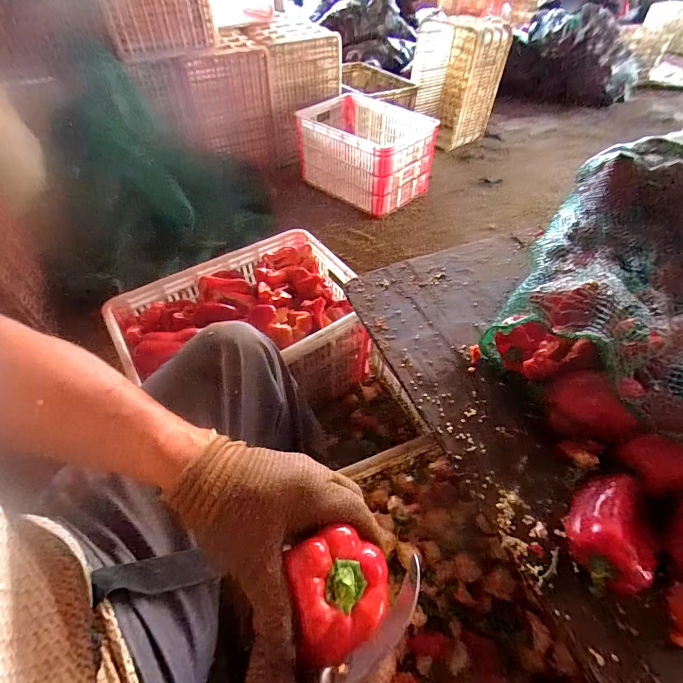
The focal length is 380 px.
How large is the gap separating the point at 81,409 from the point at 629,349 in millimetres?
595

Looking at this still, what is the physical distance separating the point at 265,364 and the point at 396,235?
3.419 ft

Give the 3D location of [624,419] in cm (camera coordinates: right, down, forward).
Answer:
(37.0, 10.2, 50.0)

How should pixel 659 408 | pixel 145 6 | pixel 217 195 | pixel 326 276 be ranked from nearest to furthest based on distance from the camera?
1. pixel 659 408
2. pixel 326 276
3. pixel 145 6
4. pixel 217 195

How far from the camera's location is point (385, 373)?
3.102 feet

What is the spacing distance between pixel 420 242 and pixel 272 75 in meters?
0.85

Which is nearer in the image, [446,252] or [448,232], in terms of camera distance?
[446,252]

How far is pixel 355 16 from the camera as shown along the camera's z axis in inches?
80.45

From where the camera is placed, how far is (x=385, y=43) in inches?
84.40

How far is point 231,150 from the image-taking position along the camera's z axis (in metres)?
1.52

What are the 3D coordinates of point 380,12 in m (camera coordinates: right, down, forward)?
(0.214, -1.828, 2.062)

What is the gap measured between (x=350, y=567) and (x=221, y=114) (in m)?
1.60

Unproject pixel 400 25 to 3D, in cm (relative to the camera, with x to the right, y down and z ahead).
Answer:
(34.3, -183.2, 215.2)

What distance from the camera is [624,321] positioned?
50.1 centimetres

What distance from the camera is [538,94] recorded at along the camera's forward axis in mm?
2264

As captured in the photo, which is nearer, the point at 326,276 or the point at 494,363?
the point at 494,363

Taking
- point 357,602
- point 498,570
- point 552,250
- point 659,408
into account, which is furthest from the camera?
point 552,250

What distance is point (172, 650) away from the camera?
0.35 m

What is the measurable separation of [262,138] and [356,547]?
5.435ft

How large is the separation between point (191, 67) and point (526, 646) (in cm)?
167.8

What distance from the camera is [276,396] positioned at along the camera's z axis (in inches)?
21.23

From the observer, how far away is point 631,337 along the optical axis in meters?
0.49

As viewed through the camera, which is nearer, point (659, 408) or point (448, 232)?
point (659, 408)
